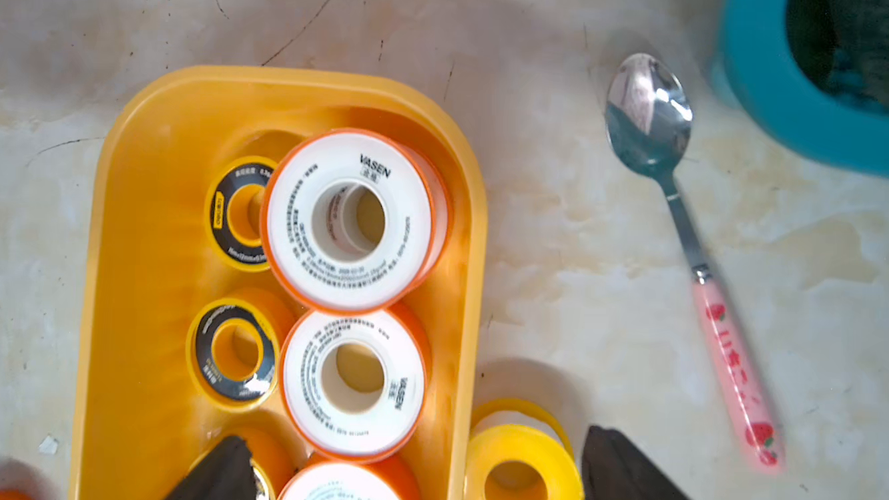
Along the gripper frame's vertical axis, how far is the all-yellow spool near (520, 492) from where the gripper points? 12.8 centimeters down
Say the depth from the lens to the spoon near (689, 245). 20.7 centimeters
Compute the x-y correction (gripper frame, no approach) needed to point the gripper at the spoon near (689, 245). 12.2 centimeters right; 2.0 centimeters down
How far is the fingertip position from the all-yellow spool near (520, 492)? 15.6 centimeters
